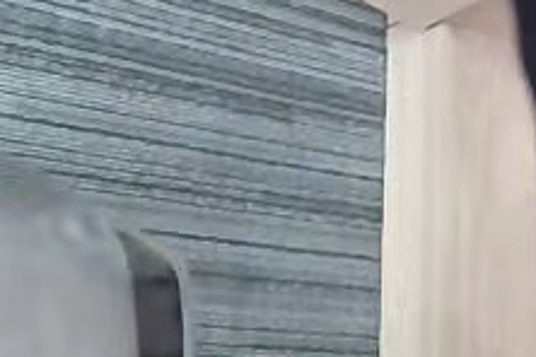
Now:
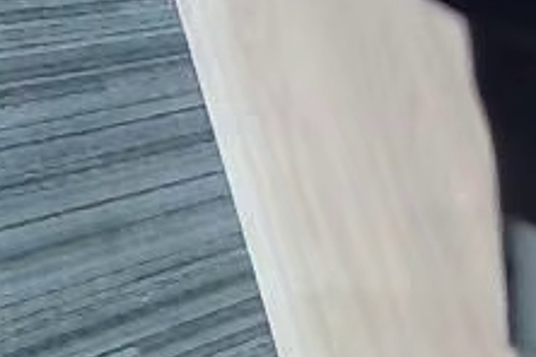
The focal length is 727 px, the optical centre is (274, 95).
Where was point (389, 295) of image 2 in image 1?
out of view
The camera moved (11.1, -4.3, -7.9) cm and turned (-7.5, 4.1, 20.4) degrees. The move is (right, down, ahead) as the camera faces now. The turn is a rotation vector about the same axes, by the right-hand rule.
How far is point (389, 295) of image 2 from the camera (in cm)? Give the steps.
Match in image 1: out of view, so can't triangulate
Depth ≈ 62.6 cm
